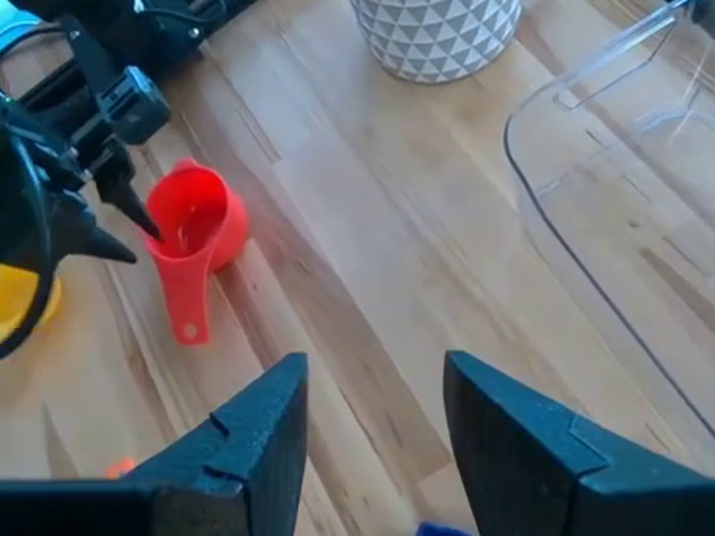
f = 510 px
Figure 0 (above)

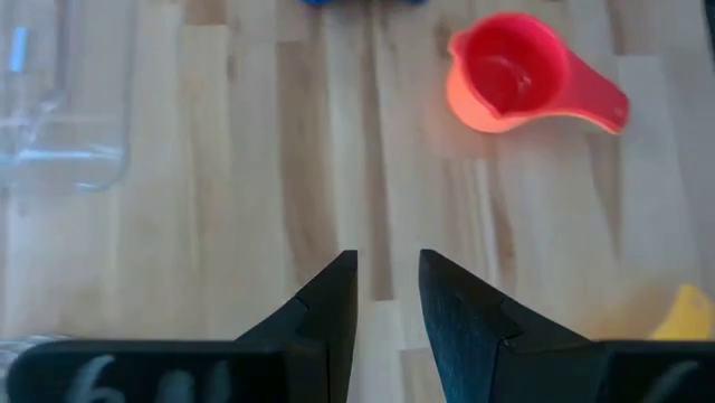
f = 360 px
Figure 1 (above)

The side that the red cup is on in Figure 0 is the left.
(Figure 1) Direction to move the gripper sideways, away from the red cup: left.
